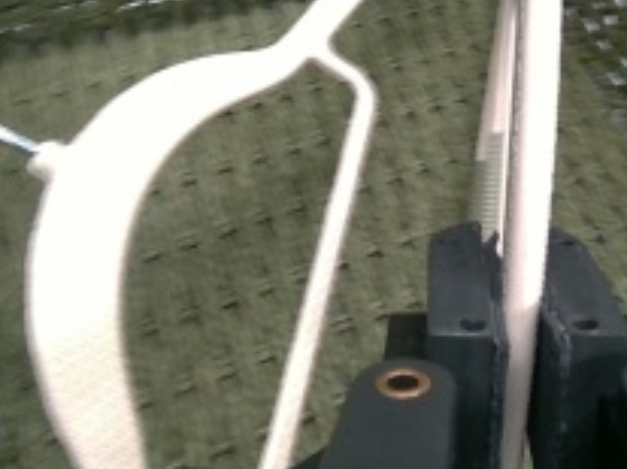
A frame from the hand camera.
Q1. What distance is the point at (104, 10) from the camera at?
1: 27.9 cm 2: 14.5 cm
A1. 1

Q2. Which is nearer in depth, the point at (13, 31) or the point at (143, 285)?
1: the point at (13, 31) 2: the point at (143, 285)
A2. 2

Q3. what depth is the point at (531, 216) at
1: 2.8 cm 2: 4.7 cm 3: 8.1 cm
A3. 3

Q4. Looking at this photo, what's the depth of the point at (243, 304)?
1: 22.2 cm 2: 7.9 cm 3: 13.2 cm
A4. 1

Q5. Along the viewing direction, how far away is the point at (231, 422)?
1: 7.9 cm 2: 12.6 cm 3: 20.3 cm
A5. 3

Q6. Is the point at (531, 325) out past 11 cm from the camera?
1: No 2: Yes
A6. 1

